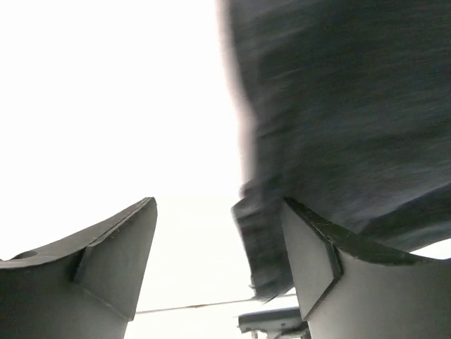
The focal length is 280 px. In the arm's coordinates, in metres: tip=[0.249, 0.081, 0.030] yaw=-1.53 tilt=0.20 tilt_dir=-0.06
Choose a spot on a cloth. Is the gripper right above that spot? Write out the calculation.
Cloth: at (347, 78)
Going straight down, the gripper lands at: (216, 179)
Offset right in the picture ≈ 0.061 m
Offset up in the picture ≈ 0.063 m
Picture right, in the arm's axes = (cos(yaw), sin(yaw)) = (cos(-1.53), sin(-1.53)) = (0.041, -0.999)
Picture up, in the arm's axes = (-sin(yaw), cos(yaw)) = (0.999, 0.041)
Move = offset right × picture right + offset up × picture up = 0.061 × (0.041, -0.999) + 0.063 × (0.999, 0.041) = (0.065, -0.058) m
Target = tip + move = (0.249, 0.081) + (0.065, -0.058) = (0.314, 0.023) m
Length of the move = √(0.065² + (-0.058)²) = 0.087 m
Lined up (within 0.02 m)? 0.087 ≥ 0.02, so no
